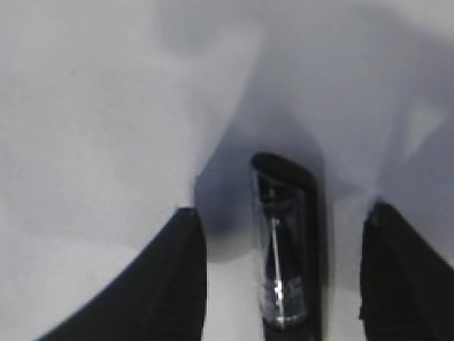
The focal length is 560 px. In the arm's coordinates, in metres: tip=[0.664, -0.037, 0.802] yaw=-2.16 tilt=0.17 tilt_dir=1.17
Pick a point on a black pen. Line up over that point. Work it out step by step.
Black pen: pixel (285, 277)
Where the gripper would land: (281, 222)
Offset right in the image ≈ 0.003 m
Offset up in the image ≈ -0.008 m
Image right, in the arm's axes = (cos(yaw), sin(yaw)) = (cos(-2.16), sin(-2.16)) = (-0.556, -0.831)
Image up, in the arm's axes = (-sin(yaw), cos(yaw)) = (0.831, -0.556)
Move = offset right × image right + offset up × image up = 0.003 × (-0.556, -0.831) + (-0.008) × (0.831, -0.556) = (-0.008, 0.002) m
New position = tip + move = (0.664, -0.037) + (-0.008, 0.002) = (0.656, -0.035) m
Length of the move = √((-0.008)² + 0.002²) = 0.008 m
Lined up before moving (within 0.02 m)? 0.008 < 0.02, so yes
